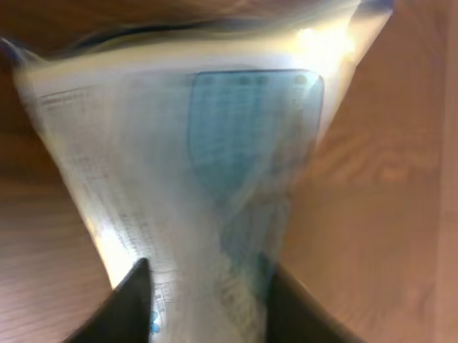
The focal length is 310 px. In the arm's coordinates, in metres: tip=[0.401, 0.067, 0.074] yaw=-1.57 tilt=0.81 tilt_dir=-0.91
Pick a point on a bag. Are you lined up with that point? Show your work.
Bag: at (182, 110)
Going straight down, the gripper lands at: (104, 245)
Offset right in the picture ≈ 0.038 m
Offset up in the picture ≈ 0.069 m
Picture right, in the arm's axes = (cos(yaw), sin(yaw)) = (cos(-1.57), sin(-1.57)) = (0.001, -1.000)
Picture up, in the arm's axes = (-sin(yaw), cos(yaw)) = (1.000, 0.001)
Move = offset right × picture right + offset up × picture up = 0.038 × (0.001, -1.000) + 0.069 × (1.000, 0.001) = (0.069, -0.038) m
Target = tip + move = (0.401, 0.067) + (0.069, -0.038) = (0.470, 0.029) m
Distance to move = √(0.069² + (-0.038)²) = 0.079 m
Lined up (within 0.02 m)? 0.079 ≥ 0.02, so no
